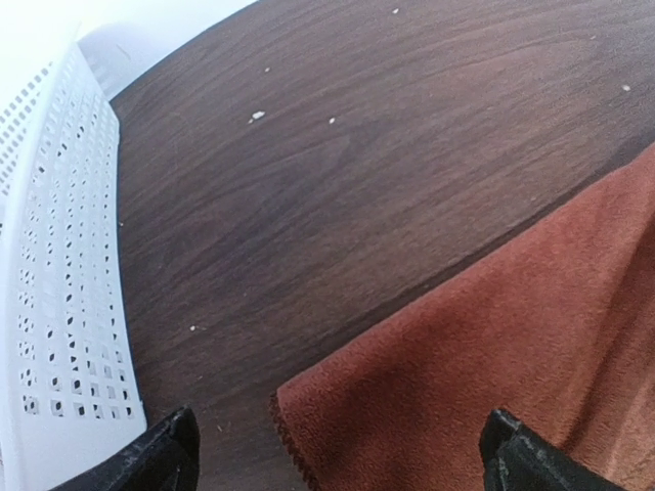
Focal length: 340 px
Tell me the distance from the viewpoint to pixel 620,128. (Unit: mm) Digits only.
146

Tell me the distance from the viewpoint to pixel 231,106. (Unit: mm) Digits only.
225

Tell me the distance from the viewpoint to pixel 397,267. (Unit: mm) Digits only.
157

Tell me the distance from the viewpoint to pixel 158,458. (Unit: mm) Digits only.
69

